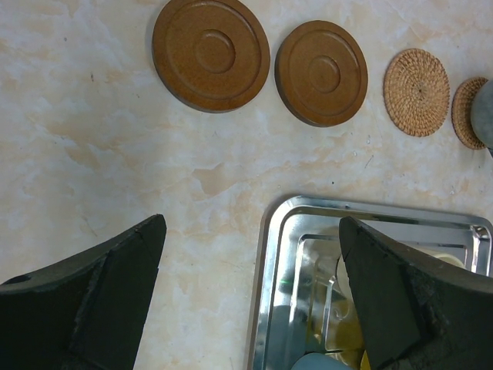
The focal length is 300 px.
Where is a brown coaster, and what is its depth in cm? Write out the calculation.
Position in the image: (211, 54)
Opposite edges: (153, 56), (269, 56)
Size in the image = 269 − 153 = 116 px
Actual size ≈ 10.7 cm
Depth = focal length × actual size / size in the image = 300 × 10.7 / 116 = 27.7 cm
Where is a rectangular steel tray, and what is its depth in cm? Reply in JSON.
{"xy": [298, 300], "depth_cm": 32.1}
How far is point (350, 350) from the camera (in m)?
0.349
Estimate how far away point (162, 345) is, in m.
0.275
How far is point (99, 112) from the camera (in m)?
0.252
